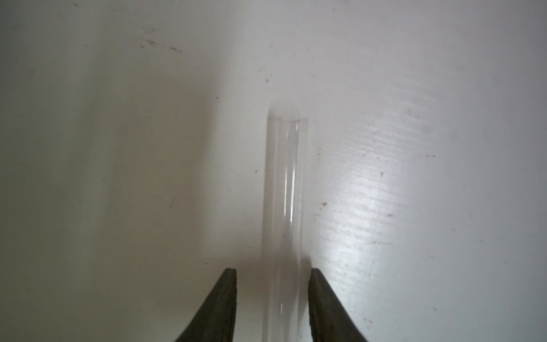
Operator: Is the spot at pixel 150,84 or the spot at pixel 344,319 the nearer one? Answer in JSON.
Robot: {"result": "spot at pixel 344,319"}
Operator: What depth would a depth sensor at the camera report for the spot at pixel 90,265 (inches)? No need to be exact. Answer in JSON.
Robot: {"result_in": 4}
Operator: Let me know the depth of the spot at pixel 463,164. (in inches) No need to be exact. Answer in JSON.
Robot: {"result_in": 4}
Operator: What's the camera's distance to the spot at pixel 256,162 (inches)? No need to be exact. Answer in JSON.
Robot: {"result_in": 4}
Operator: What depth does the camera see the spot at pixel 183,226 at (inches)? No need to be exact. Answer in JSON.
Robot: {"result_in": 4}
